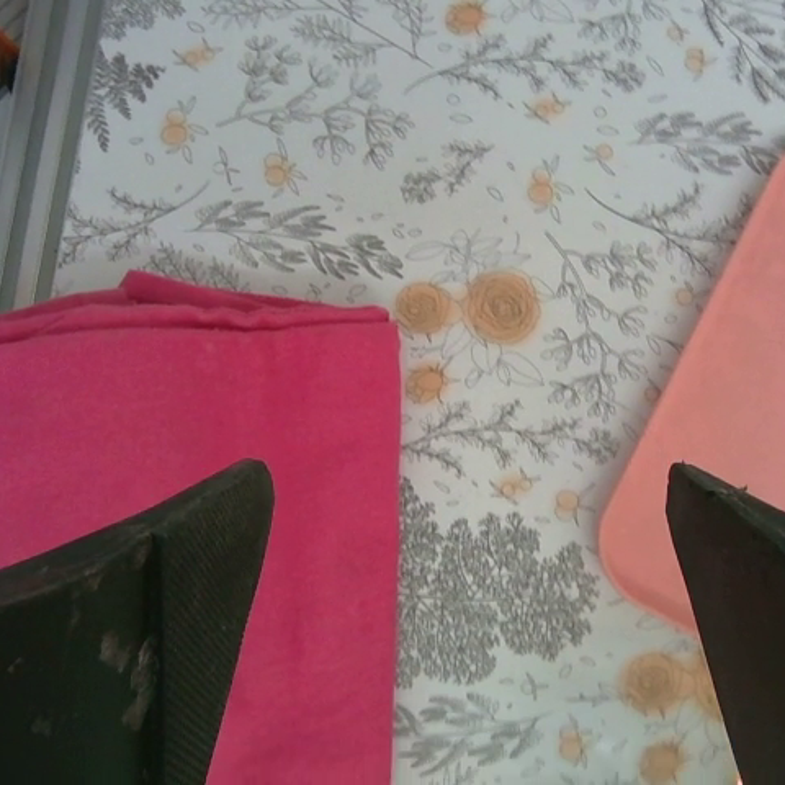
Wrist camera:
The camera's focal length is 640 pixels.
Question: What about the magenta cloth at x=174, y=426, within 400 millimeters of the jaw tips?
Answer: yep

